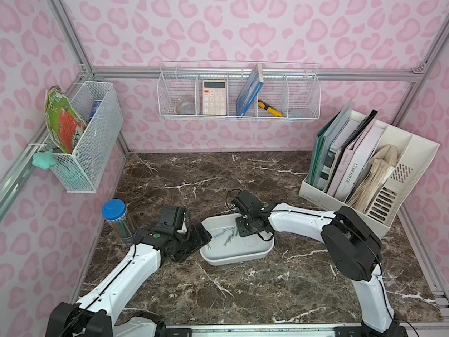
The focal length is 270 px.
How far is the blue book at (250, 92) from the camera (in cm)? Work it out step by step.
Endpoints: (237, 116), (262, 69)
Physical size: about 18.6 cm
Size in the image = sqrt((262 - 237)^2 + (116 - 69)^2) = 53 px
Depth = focal length * physical size / size in the image = 270 * 18.6 / 53 = 94.8 cm
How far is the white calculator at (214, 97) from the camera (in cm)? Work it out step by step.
Endpoints: (214, 79), (214, 115)
Physical size: about 12.7 cm
Size in the image = 115 - 79 = 36 px
Depth = focal length * physical size / size in the image = 270 * 12.7 / 36 = 95.2 cm
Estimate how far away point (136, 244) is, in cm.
58.7
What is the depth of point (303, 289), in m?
0.84
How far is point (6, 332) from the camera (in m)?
0.64
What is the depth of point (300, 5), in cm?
83.1
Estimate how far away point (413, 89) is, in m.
1.01
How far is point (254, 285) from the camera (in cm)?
85.1
